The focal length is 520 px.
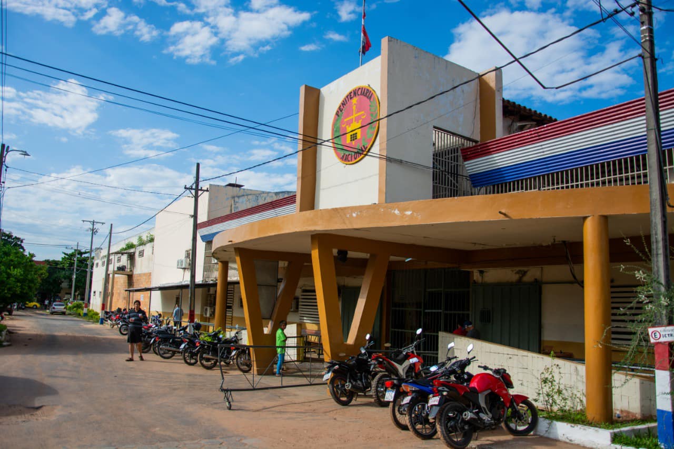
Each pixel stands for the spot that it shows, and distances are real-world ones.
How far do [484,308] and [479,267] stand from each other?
1168mm

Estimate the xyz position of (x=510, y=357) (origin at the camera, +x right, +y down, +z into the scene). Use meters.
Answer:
(2.98, 2.29, 8.93)

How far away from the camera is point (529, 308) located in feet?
39.1

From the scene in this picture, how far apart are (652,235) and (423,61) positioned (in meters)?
9.22

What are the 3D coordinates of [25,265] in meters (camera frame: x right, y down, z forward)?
(-12.07, 1.57, 20.11)

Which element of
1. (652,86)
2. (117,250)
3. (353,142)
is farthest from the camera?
(117,250)

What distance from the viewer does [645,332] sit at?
6.81m

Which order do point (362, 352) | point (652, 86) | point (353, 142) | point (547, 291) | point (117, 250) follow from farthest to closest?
point (117, 250)
point (353, 142)
point (547, 291)
point (362, 352)
point (652, 86)

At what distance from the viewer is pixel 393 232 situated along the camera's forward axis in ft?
32.5

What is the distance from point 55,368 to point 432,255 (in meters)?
9.13

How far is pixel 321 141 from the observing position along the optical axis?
16062 millimetres

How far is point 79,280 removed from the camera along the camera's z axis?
240ft

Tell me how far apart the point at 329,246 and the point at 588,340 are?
5219mm

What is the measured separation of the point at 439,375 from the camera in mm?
7277

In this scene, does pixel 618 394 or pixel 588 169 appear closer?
pixel 618 394

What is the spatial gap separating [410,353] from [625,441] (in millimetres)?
3554

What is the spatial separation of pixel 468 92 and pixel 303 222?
25.5ft

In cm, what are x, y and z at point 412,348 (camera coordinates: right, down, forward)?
(133, 221, 923)

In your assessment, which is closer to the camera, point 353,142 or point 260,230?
point 260,230

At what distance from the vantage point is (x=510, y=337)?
12211 mm

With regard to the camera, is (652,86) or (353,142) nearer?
(652,86)

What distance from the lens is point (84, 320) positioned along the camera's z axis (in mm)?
40562

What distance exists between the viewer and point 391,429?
24.7 ft
